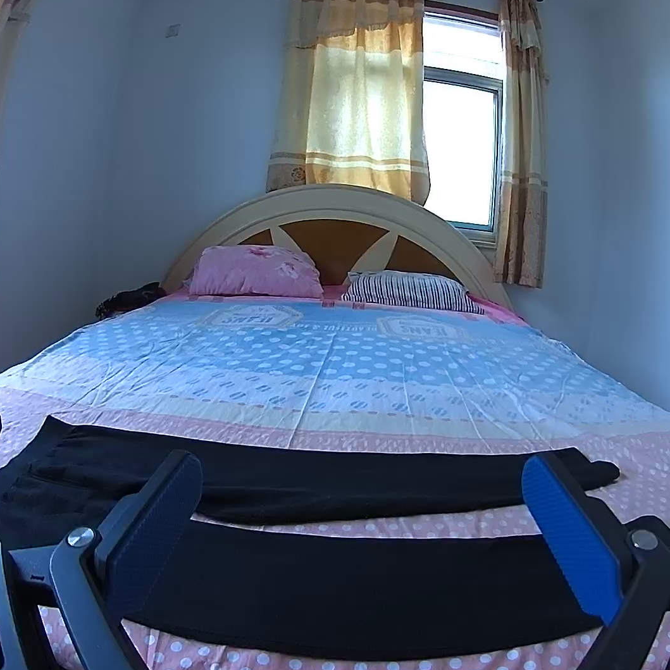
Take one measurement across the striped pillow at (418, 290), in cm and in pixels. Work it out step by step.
Physical span ≈ 55.1 cm
Opposite edges: (350, 284), (468, 295)
Apparent span = sqrt((468 - 350)^2 + (295 - 284)^2) = 119 px
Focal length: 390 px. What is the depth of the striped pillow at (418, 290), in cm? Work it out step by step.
Depth = focal length * physical span / apparent span = 390 * 55.1 / 119 = 180.6 cm
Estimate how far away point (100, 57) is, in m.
1.418
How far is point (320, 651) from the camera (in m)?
0.223
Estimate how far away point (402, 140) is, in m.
1.881
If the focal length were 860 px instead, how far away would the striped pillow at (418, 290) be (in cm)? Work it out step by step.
Depth = focal length * physical span / apparent span = 860 * 55.1 / 119 = 398.2 cm
